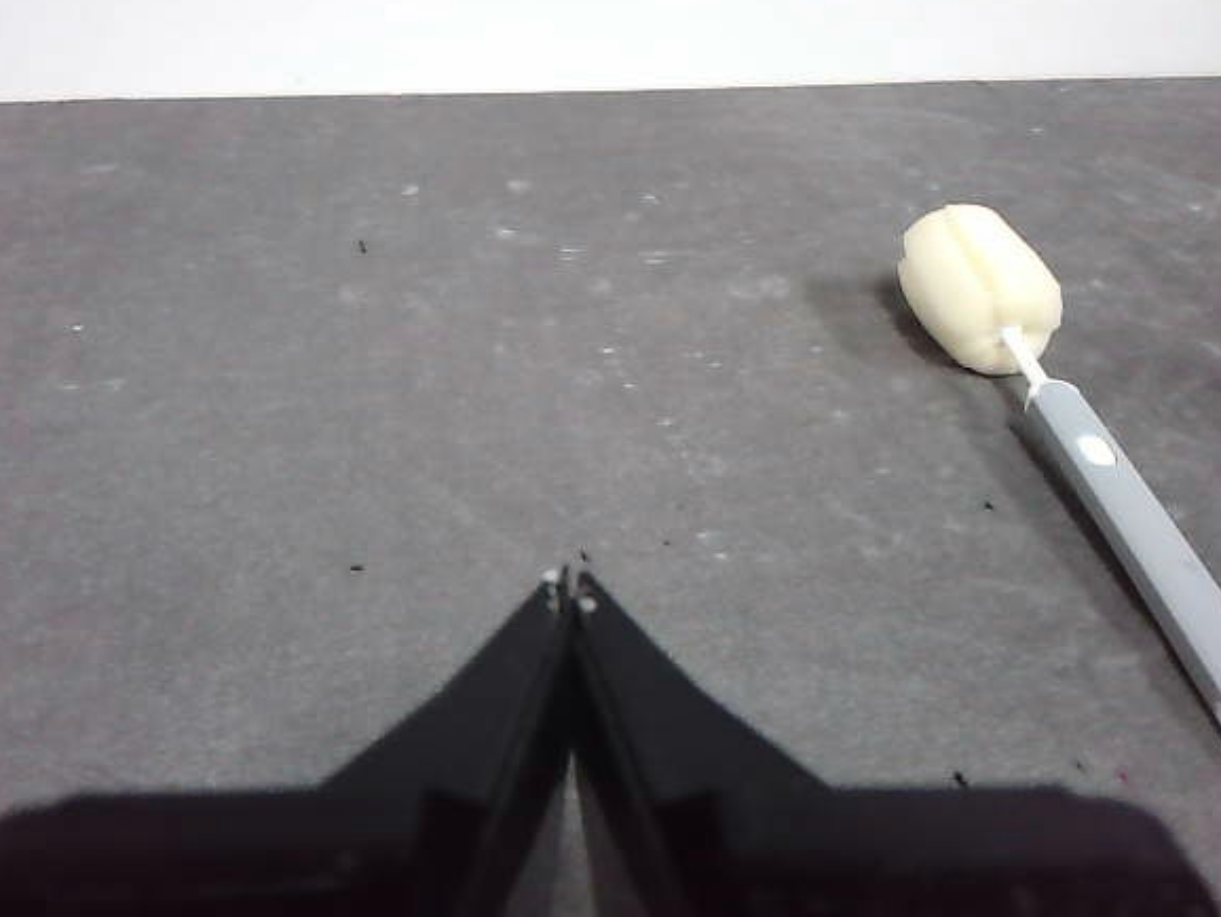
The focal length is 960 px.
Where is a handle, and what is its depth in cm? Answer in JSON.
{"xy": [1190, 605], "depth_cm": 28.1}
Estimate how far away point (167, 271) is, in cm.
46.9
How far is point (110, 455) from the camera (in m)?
0.347
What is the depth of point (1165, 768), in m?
0.250
